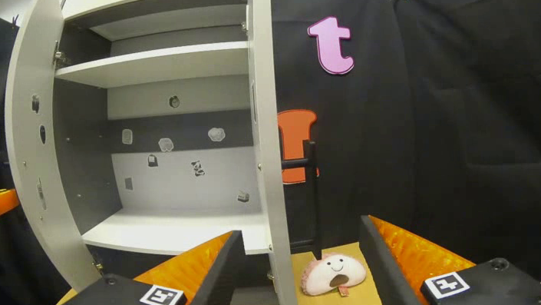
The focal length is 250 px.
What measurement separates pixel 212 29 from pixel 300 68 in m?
0.182

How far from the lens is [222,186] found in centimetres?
30.5

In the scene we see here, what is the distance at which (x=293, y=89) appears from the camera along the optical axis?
39.7 cm

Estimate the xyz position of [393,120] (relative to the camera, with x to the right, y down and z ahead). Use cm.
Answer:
(23.4, -6.6, 42.4)

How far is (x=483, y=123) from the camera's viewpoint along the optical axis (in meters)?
0.283

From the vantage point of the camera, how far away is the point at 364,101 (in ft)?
1.374

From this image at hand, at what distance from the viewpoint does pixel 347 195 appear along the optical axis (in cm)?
43.5

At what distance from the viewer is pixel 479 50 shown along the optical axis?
260 mm

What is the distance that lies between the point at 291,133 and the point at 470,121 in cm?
31.3

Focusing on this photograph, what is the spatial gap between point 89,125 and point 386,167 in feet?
1.586

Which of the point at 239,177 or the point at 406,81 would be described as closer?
the point at 239,177

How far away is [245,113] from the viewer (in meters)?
0.287

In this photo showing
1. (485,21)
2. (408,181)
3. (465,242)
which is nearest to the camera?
(485,21)

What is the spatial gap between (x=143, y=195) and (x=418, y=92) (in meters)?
0.512

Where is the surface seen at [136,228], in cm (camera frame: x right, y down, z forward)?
(-15.2, 10.1, 23.7)

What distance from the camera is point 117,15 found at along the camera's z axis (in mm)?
182

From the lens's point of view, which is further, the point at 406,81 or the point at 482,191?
the point at 406,81

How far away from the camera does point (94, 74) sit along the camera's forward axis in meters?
0.191

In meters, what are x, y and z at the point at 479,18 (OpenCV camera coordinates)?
(0.348, -0.244, 0.238)

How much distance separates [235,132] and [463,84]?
0.383 m

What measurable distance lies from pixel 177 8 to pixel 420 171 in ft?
1.649

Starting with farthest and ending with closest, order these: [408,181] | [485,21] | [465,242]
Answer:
[408,181], [465,242], [485,21]

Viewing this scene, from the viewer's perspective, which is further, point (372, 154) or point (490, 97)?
point (372, 154)
